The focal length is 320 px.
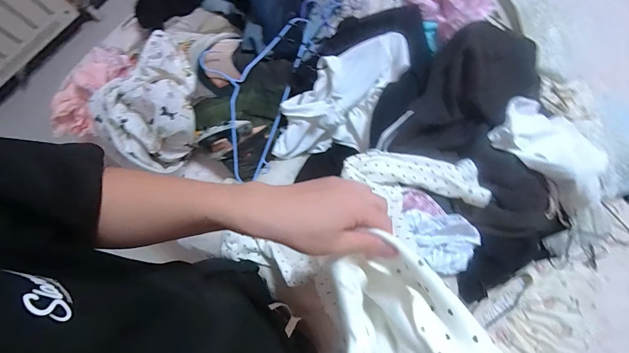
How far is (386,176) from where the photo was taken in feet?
2.175

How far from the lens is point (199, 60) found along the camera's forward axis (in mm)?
751

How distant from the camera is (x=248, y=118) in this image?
0.781 metres

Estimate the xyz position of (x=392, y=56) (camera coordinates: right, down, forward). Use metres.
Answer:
(0.182, -0.282, 0.757)

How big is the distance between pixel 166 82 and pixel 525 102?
776 millimetres

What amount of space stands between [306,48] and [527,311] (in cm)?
84.1

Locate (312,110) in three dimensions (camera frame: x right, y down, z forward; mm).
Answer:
(-5, -157, 763)

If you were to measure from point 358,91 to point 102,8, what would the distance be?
1.497 meters

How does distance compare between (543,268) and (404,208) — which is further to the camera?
(543,268)

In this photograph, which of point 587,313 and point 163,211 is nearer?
point 163,211

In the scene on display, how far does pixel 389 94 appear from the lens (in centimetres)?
72.3

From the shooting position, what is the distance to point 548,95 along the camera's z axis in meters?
0.756

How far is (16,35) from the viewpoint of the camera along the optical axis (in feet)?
4.186

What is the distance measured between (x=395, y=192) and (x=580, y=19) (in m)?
0.834

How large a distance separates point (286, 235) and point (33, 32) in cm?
161.7

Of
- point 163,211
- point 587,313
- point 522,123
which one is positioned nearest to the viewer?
point 163,211

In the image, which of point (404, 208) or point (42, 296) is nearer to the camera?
point (42, 296)

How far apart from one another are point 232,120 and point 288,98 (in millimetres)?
146

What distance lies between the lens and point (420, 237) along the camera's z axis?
69.4cm

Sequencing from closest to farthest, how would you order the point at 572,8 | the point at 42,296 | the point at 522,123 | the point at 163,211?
the point at 42,296 → the point at 163,211 → the point at 522,123 → the point at 572,8

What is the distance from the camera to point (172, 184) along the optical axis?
0.310 m

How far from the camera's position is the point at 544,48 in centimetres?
69.7

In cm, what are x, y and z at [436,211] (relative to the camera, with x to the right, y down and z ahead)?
(25.8, 7.4, 68.6)
